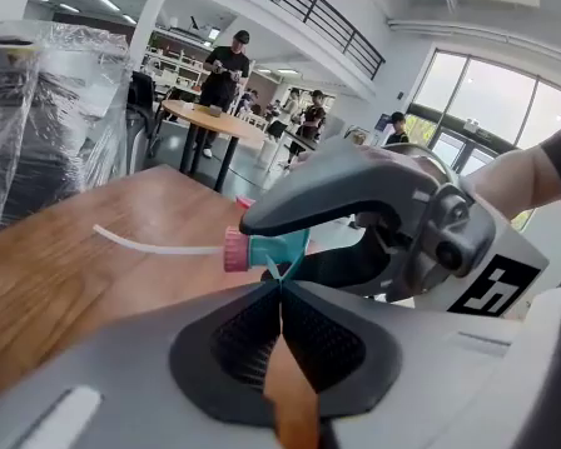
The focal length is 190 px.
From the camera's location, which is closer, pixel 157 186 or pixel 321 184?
pixel 321 184

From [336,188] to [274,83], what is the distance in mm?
5588

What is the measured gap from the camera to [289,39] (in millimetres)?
2433

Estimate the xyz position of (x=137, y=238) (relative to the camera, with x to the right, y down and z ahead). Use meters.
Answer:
(-0.258, 0.034, 0.299)

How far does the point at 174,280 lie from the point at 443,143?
16.052ft

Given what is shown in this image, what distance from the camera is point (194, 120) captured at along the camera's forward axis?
1092 mm

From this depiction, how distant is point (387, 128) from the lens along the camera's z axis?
365.7 centimetres

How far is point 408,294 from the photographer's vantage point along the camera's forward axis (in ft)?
0.406

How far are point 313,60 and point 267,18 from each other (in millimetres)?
1282

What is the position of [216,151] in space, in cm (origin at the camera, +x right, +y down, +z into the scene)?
(-103.2, -112.8, 274.8)

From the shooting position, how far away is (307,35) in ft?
7.967

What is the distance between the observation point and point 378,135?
3.860 m

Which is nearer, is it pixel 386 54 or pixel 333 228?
pixel 333 228

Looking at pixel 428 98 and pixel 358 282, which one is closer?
pixel 358 282

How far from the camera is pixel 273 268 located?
12.4 cm

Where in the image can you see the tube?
(155,248)

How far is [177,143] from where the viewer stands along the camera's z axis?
2260 millimetres
